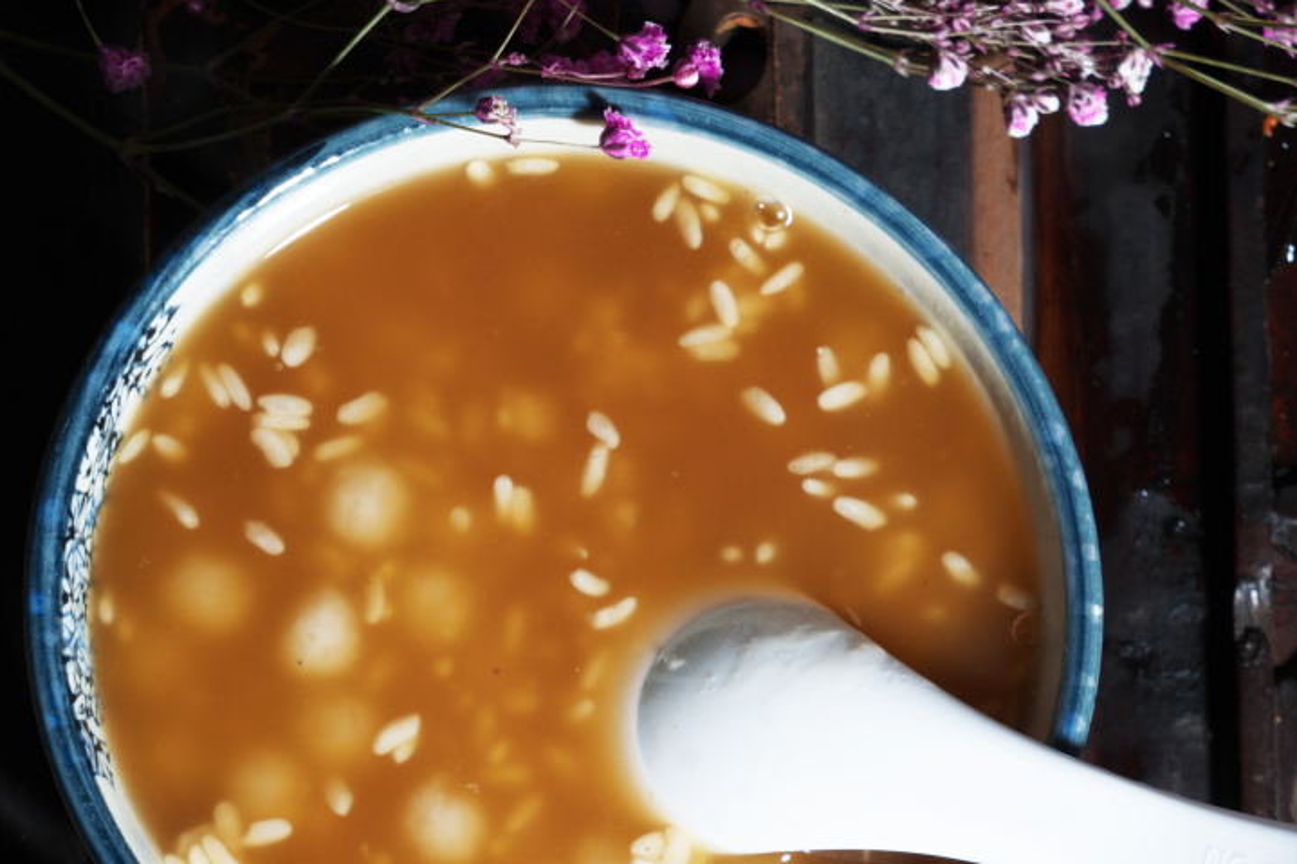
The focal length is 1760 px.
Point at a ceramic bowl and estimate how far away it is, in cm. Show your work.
Pixel: (307, 206)
Edge pixels: (85, 834), (1016, 332)
Size in pixels = sqrt((1016 - 85)**2 + (834 - 332)**2) = 1058 px
True size ~ 15.6 cm
Distance = focal length * true size / size in pixels = 1760 * 15.6 / 1058 = 26.0 cm
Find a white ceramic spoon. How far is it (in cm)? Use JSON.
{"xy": [1014, 799], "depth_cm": 24.6}
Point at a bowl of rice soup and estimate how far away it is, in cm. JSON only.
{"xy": [507, 583], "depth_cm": 27.0}
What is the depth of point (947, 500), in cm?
27.3
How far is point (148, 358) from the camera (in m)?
0.263
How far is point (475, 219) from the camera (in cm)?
27.2
